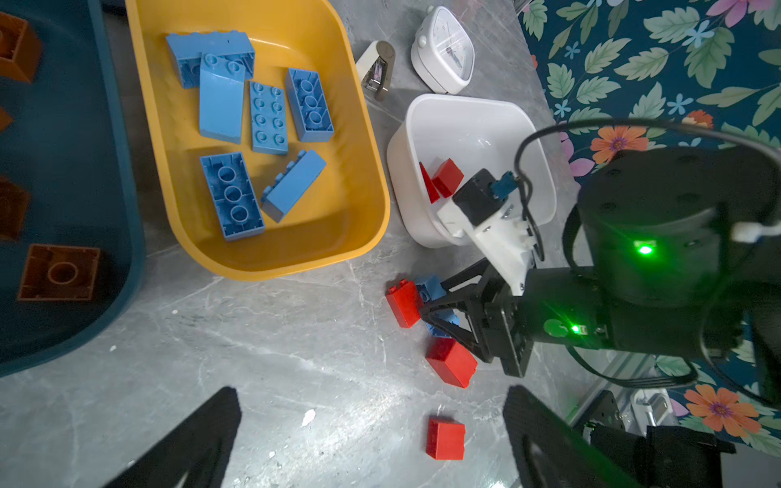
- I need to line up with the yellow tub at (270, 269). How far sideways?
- 0.074 m to the left, roughly.
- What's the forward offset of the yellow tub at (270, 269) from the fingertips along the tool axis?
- 0.095 m or so.
